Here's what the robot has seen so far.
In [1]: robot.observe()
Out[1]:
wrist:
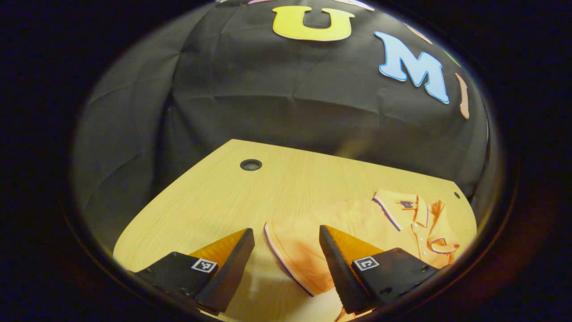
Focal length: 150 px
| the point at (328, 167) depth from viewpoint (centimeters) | 40.8 |
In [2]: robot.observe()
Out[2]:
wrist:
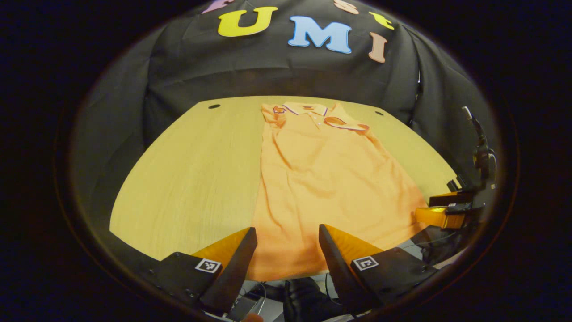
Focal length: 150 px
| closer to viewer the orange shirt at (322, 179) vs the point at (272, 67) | orange shirt at (322, 179) |
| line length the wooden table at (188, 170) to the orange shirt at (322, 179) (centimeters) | 27.3 |
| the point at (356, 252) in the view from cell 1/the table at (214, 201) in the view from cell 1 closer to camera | point at (356, 252) in the view from cell 1 |
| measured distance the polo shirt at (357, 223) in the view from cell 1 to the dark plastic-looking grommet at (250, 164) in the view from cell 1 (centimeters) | 30.9 |
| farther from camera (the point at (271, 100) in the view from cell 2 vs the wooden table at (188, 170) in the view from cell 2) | point at (271, 100) in the view from cell 2 |
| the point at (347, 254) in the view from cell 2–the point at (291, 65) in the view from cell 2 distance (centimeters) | 87.3 |
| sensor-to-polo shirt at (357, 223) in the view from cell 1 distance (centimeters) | 22.5 |
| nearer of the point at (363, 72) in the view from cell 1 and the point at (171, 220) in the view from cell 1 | point at (171, 220) in the view from cell 1 |
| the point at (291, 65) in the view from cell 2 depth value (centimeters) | 60.4 |
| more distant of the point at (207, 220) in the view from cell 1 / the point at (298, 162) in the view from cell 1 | point at (298, 162) in the view from cell 1 |
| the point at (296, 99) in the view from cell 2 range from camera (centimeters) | 67.9 |
